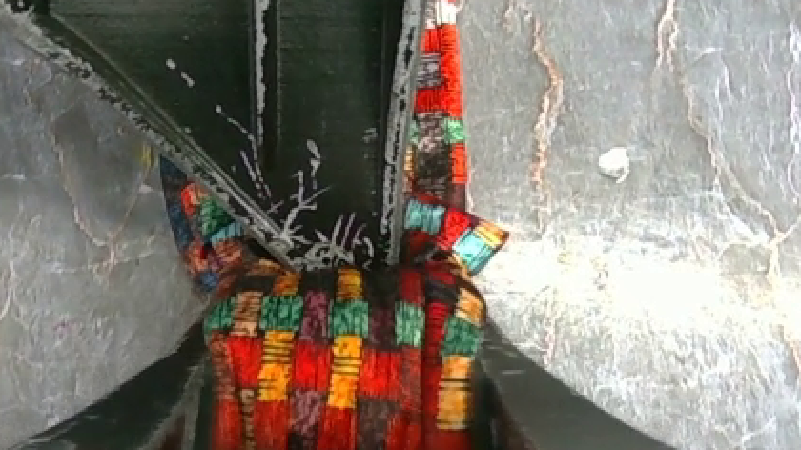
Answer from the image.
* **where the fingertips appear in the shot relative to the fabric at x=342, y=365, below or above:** above
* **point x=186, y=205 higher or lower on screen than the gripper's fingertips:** higher
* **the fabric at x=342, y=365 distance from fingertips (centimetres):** 4.6
